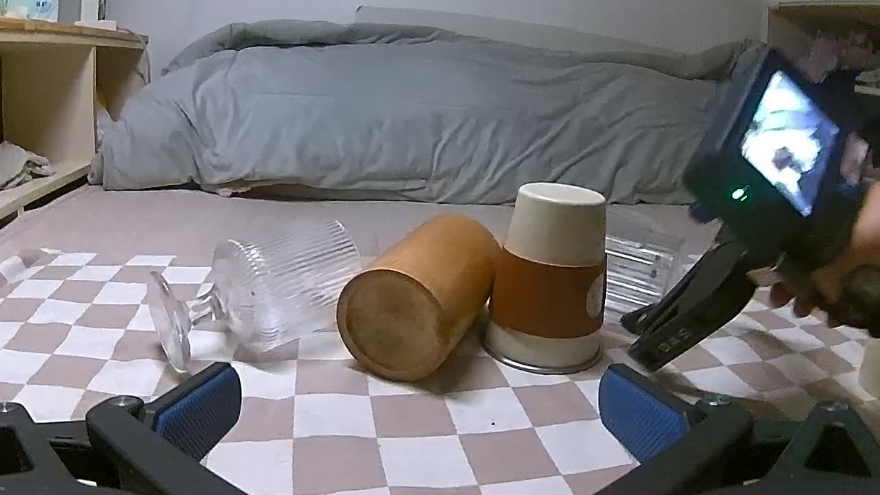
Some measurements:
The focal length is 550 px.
camera depth of the checkered cloth:
29.3 centimeters
camera depth of the wooden cup @ (411,306):
28.0 centimeters
the wooden cup @ (411,306) real width:
6.2 centimeters
